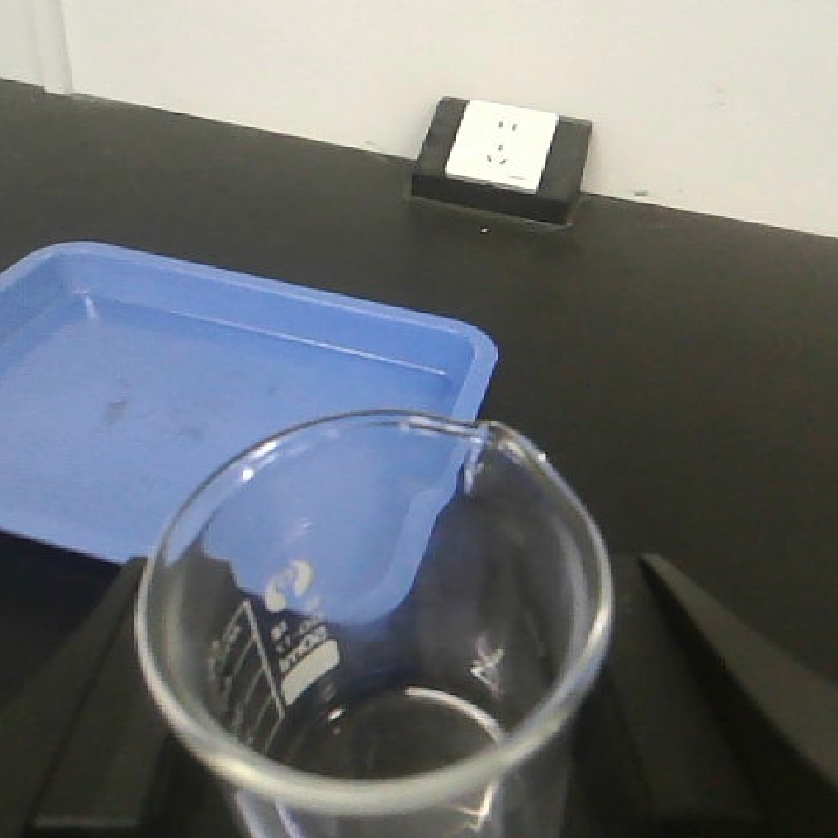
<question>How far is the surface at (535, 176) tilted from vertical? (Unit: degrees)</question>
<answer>58°.</answer>
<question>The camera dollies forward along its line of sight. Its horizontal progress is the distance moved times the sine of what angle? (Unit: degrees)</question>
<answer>52°.</answer>
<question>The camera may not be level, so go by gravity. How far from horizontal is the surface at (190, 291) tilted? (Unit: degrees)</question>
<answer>70°.</answer>
